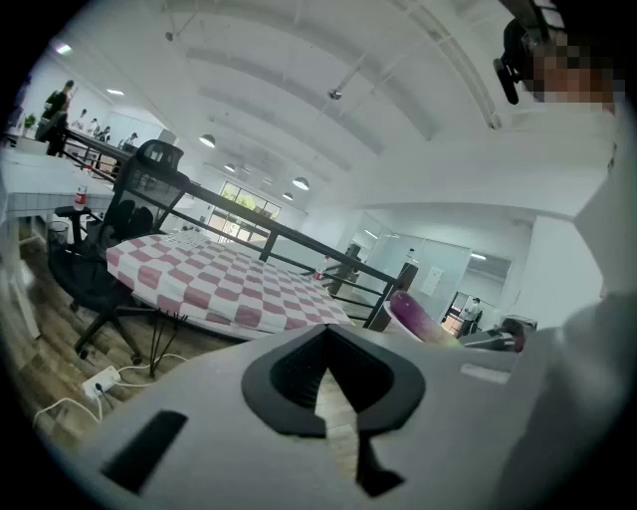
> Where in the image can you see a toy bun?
There isn't a toy bun in this view.
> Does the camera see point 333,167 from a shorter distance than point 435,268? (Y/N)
N.
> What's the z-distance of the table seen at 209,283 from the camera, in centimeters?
~49 centimetres.
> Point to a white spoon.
There isn't a white spoon in this view.
